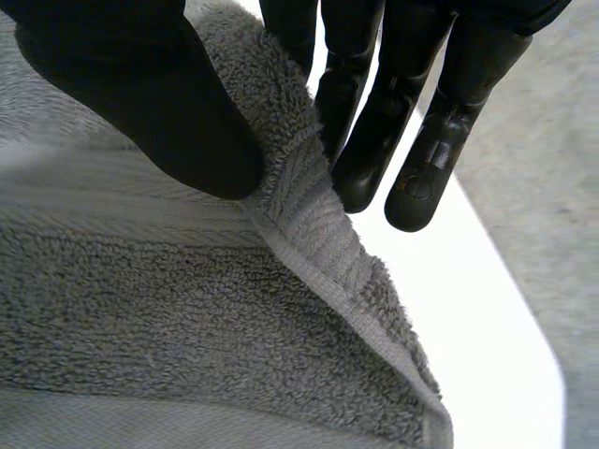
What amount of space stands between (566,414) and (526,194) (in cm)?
37.3

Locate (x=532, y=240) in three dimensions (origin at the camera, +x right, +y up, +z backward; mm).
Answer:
(360, -30, -559)

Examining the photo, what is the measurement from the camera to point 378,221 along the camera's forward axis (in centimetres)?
44.1

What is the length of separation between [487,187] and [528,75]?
167 millimetres

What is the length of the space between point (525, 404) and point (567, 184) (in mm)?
304

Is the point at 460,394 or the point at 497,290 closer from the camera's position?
the point at 460,394

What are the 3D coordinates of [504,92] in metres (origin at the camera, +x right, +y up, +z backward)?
(0.302, 0.187, -0.529)

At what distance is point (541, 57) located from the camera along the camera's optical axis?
49.4cm

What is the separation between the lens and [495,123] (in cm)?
54.7

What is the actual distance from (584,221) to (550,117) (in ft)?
0.504

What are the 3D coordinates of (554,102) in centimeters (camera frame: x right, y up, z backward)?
(35.3, 16.3, -49.9)

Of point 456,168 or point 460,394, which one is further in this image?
point 456,168

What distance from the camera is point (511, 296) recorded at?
22.21 inches

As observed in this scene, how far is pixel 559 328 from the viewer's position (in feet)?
1.868

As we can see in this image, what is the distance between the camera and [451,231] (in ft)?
1.730

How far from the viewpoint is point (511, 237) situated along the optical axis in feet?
1.888

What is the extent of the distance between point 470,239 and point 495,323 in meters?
0.122

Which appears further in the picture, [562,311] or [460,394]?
[562,311]

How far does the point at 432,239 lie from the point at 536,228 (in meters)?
0.190

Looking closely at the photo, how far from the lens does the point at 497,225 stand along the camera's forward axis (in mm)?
583

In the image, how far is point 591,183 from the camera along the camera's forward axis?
499 millimetres
